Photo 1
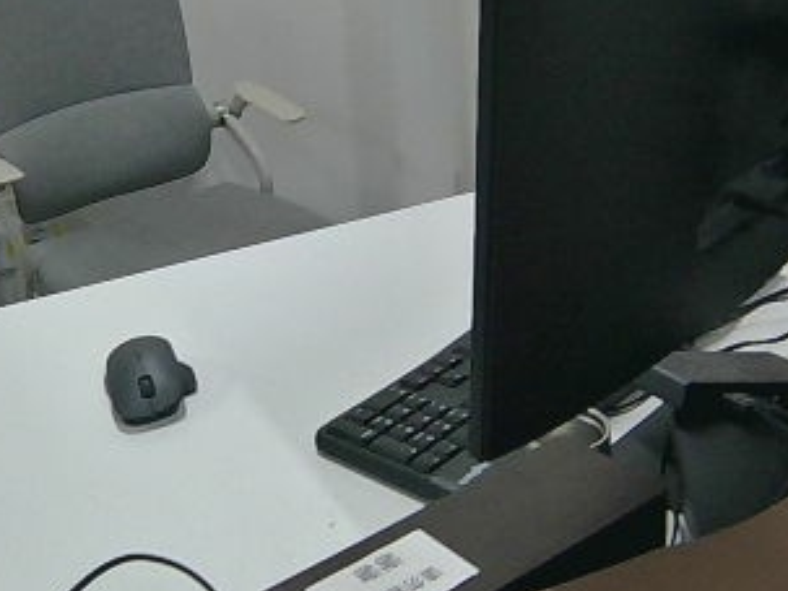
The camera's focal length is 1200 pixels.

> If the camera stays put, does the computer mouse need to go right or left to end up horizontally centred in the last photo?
right
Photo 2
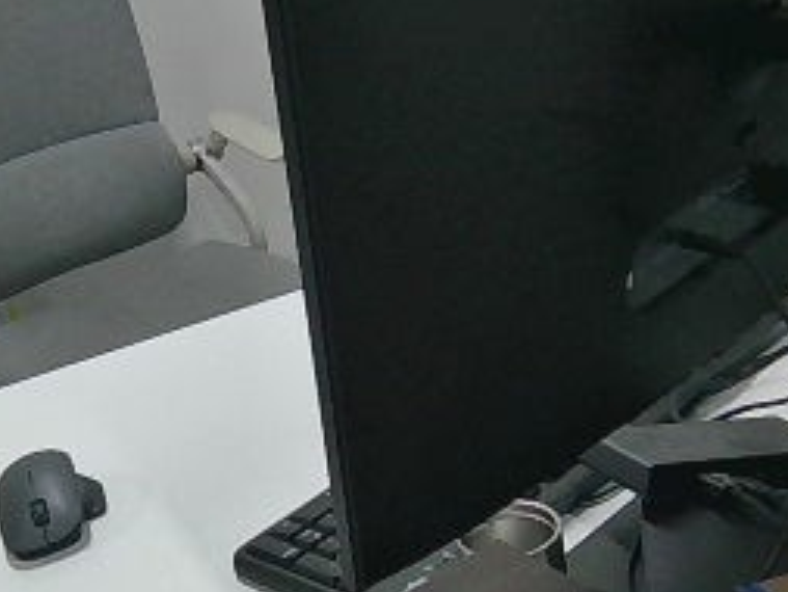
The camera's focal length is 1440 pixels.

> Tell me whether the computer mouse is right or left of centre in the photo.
left
